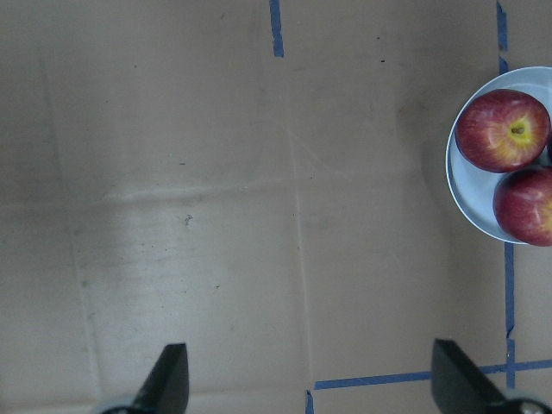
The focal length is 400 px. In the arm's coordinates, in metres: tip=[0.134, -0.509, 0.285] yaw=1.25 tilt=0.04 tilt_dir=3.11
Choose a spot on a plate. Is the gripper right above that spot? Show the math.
Plate: at (472, 185)
Spot straight below the gripper: (292, 245)
Gap right in the picture ≈ 0.192 m
Gap up in the picture ≈ 0.063 m
Picture right, in the arm's axes = (cos(yaw), sin(yaw)) = (cos(1.25), sin(1.25)) = (0.315, 0.949)
Picture up, in the arm's axes = (-sin(yaw), cos(yaw)) = (-0.949, 0.315)
Move = gap right · picture right + gap up · picture up = 0.192 · (0.315, 0.949) + 0.063 · (-0.949, 0.315) = (0.001, 0.202) m
Target = tip + move = (0.134, -0.509) + (0.001, 0.202) = (0.135, -0.307) m
Length of the move = √(0.001² + 0.202²) = 0.202 m
Lined up (within 0.02 m)? 0.202 ≥ 0.02, so no
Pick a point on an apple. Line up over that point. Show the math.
Apple: at (503, 128)
Spot straight below the gripper: (292, 245)
Gap right in the picture ≈ 0.190 m
Gap up in the picture ≈ 0.115 m
Picture right, in the arm's axes = (cos(yaw), sin(yaw)) = (cos(1.25), sin(1.25)) = (0.315, 0.949)
Picture up, in the arm's axes = (-sin(yaw), cos(yaw)) = (-0.949, 0.315)
Move = gap right · picture right + gap up · picture up = 0.190 · (0.315, 0.949) + 0.115 · (-0.949, 0.315) = (-0.049, 0.217) m
Target = tip + move = (0.134, -0.509) + (-0.049, 0.217) = (0.085, -0.292) m
Length of the move = √((-0.049)² + 0.217²) = 0.222 m
Lined up already (within 0.02 m)? 0.222 ≥ 0.02, so no
